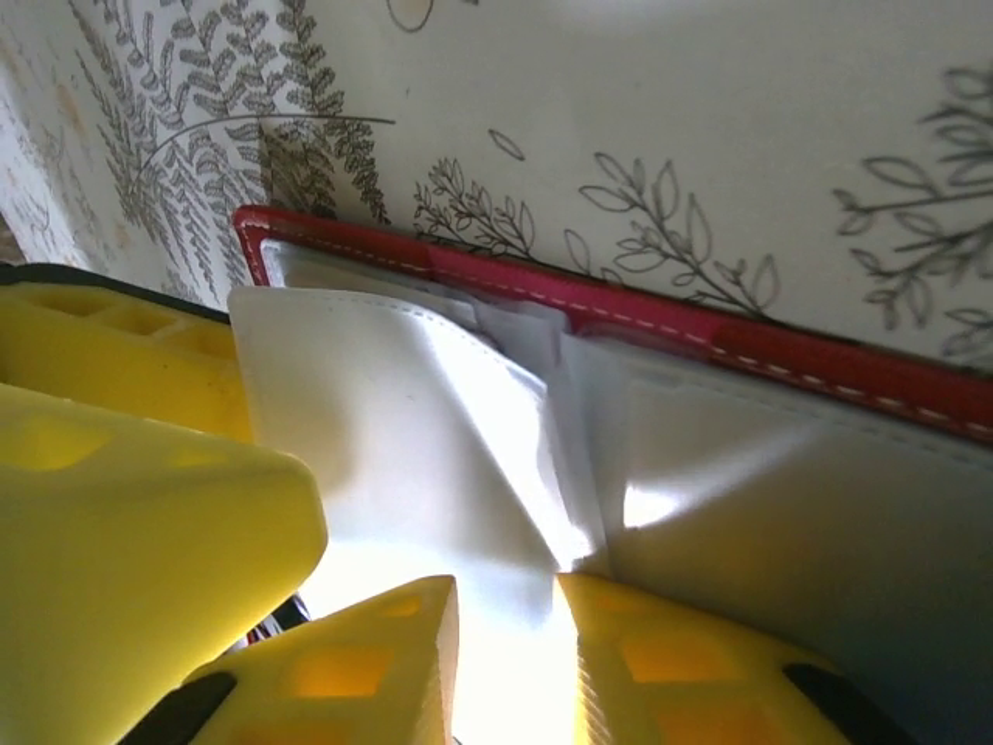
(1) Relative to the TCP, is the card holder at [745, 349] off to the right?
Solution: yes
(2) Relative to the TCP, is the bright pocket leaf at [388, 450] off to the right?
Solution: no
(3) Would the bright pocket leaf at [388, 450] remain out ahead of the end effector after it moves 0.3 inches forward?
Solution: yes
